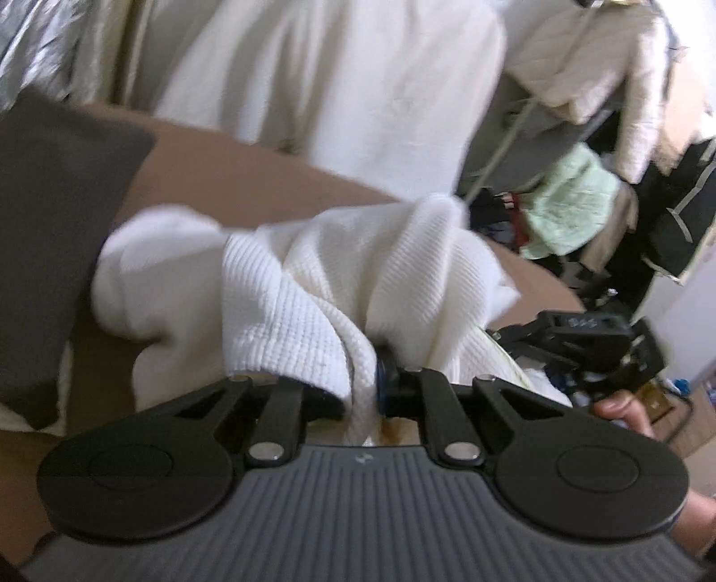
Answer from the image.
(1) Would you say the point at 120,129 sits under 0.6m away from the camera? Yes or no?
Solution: yes
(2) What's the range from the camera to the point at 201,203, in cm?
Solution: 33.5cm
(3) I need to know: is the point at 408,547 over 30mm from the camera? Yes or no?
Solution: yes
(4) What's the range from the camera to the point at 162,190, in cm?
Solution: 31.5cm
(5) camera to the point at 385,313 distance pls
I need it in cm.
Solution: 13.0cm
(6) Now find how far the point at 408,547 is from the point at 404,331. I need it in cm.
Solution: 9.2cm
